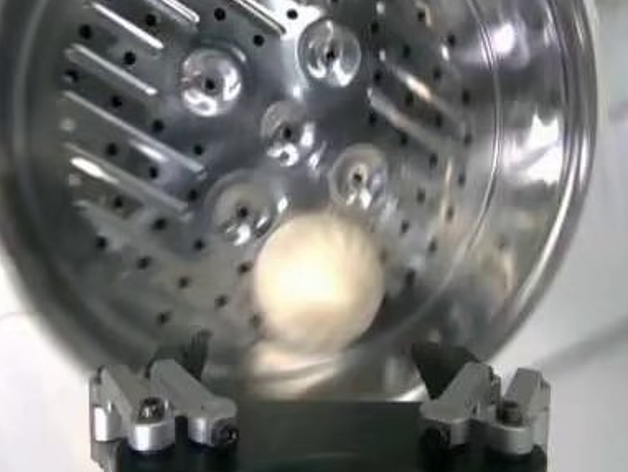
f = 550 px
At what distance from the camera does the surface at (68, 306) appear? Roughly 26.0 cm.
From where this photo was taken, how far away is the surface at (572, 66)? I'd say 29.3 cm.
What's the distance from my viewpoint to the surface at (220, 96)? About 29.5 cm from the camera.
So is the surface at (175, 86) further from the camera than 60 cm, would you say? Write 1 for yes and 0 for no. 0
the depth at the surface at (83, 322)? Its depth is about 26.4 cm.
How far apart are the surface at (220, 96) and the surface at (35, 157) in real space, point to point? Best guess: 10.0 cm.
